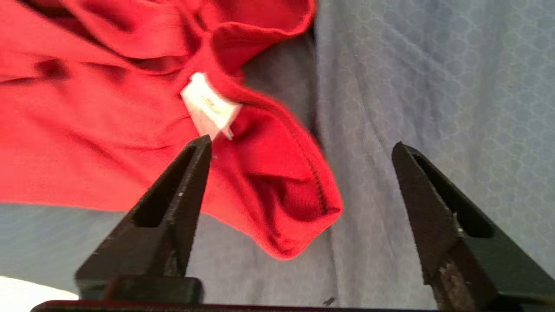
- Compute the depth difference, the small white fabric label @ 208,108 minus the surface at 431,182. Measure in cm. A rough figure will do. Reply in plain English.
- The small white fabric label @ 208,108 is farther by 5 cm.
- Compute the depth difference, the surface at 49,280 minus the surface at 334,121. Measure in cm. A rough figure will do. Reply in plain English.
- The surface at 49,280 is farther by 8 cm.
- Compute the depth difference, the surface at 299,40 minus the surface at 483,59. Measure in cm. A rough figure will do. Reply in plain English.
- The surface at 299,40 is farther by 3 cm.
